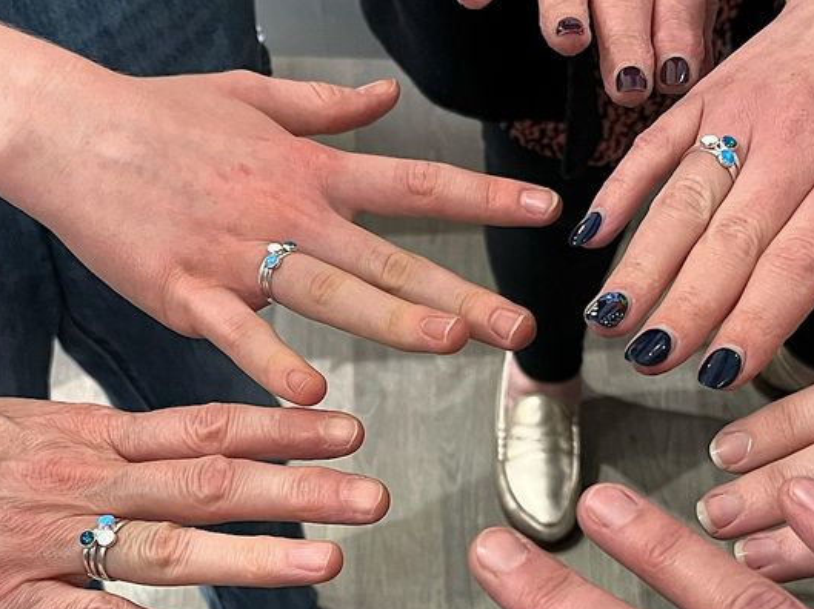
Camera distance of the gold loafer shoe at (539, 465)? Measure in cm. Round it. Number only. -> 88
